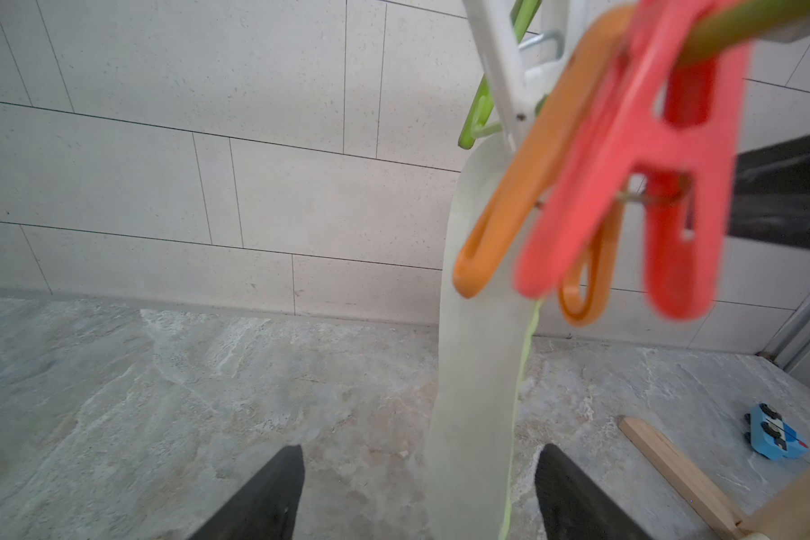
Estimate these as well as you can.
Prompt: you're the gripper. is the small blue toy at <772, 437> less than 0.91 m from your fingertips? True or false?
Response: true

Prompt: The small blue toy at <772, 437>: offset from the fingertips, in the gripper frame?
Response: 0.375 m right, 0.192 m down, 0.153 m forward

